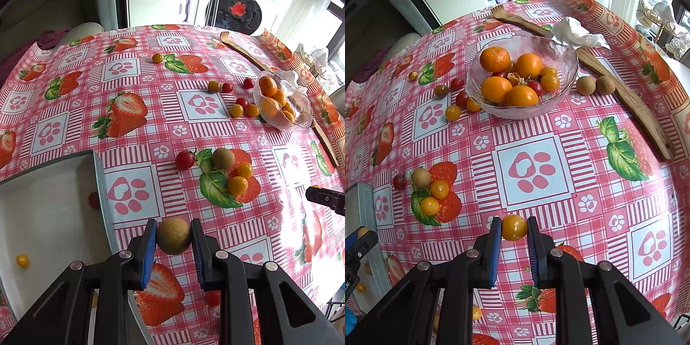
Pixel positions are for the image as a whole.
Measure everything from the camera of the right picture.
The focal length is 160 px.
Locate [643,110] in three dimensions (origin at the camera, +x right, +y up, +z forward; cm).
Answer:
(16.1, 8.1, 15.2)

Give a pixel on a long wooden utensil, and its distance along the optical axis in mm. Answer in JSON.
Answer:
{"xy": [623, 93], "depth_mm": 161}

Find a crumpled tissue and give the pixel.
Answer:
(578, 34)

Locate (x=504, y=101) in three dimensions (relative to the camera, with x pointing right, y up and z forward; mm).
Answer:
(-15, 79, 172)

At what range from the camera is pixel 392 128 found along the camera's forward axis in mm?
231

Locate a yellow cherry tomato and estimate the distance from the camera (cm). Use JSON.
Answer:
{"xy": [514, 227], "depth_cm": 11.1}

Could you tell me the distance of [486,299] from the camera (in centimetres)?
14.7

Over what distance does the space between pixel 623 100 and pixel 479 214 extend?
224 mm

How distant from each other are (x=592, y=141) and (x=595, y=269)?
0.456 feet

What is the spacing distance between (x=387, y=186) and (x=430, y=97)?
0.541 feet

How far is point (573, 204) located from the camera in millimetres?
155

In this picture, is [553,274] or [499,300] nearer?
[553,274]

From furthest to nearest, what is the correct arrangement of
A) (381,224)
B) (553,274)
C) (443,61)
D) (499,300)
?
(443,61) > (381,224) > (499,300) > (553,274)

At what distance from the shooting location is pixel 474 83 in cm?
17.0

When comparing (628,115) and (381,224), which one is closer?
(628,115)

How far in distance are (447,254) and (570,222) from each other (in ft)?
0.482

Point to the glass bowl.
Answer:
[559,53]

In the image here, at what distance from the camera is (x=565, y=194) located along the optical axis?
6.25 inches

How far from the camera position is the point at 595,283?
5.6cm

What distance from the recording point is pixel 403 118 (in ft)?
0.753

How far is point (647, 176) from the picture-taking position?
0.145 m
